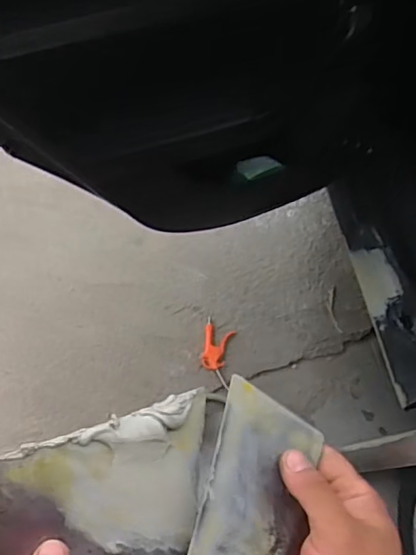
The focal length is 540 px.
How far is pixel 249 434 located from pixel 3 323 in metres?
1.37

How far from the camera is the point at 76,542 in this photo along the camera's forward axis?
30.0 centimetres

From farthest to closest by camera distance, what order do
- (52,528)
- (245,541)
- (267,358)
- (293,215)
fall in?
1. (293,215)
2. (267,358)
3. (245,541)
4. (52,528)

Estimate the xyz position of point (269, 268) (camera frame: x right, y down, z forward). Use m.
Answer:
(0.188, -0.014, 1.743)

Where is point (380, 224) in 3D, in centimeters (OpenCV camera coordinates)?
(41.5, -11.3, 140.9)

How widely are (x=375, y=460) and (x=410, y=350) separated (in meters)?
0.27

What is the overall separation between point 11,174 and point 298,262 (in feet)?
3.26

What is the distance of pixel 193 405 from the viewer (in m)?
0.35

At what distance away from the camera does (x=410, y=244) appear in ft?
4.43

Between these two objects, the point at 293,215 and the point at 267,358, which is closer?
the point at 267,358

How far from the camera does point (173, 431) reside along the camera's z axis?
337mm

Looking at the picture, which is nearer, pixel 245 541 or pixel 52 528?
pixel 52 528

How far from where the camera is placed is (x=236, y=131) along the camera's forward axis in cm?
108.7

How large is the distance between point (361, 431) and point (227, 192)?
2.573ft

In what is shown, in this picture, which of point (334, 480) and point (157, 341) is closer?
point (334, 480)

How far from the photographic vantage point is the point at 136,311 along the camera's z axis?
64.01 inches

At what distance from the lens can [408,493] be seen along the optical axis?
47.99 inches

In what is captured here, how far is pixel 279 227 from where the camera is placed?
1.82 meters

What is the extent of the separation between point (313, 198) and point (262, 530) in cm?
162.9

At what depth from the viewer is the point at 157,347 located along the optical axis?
5.191ft

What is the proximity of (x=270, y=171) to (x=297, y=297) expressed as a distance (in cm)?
59.1

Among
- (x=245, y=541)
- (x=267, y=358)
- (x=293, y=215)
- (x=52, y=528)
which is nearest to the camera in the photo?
(x=52, y=528)

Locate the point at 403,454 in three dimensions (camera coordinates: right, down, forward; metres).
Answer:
(0.436, 0.399, 1.187)
